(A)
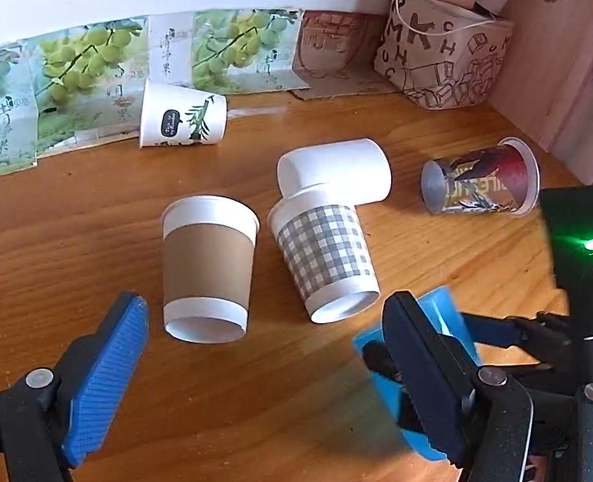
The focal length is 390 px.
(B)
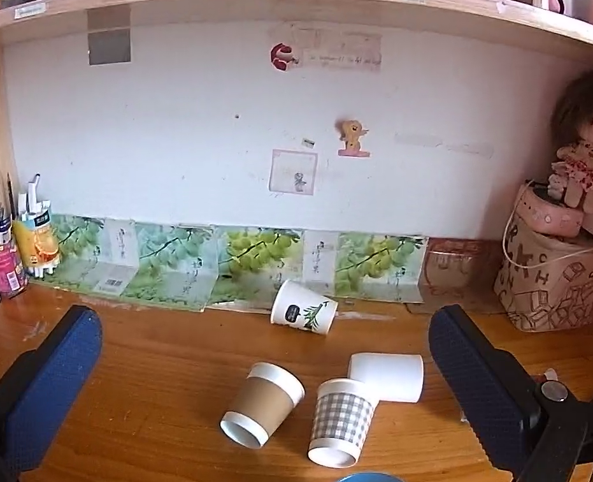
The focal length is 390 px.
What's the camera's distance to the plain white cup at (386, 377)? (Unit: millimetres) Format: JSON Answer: {"estimate_mm": 445}
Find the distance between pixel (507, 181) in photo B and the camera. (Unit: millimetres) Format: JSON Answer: {"estimate_mm": 606}
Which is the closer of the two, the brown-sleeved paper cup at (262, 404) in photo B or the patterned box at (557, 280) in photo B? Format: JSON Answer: {"estimate": "brown-sleeved paper cup"}
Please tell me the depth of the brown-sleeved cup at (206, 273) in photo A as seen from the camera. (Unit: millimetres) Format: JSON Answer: {"estimate_mm": 236}
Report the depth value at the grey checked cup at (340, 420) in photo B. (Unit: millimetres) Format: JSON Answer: {"estimate_mm": 376}
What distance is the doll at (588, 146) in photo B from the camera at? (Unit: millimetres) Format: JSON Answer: {"estimate_mm": 489}
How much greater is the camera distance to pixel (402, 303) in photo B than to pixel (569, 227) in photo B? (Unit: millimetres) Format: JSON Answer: {"estimate_mm": 140}
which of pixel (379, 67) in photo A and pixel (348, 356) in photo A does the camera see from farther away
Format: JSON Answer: {"estimate": "pixel (379, 67) in photo A"}
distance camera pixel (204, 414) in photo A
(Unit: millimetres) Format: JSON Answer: {"estimate_mm": 231}
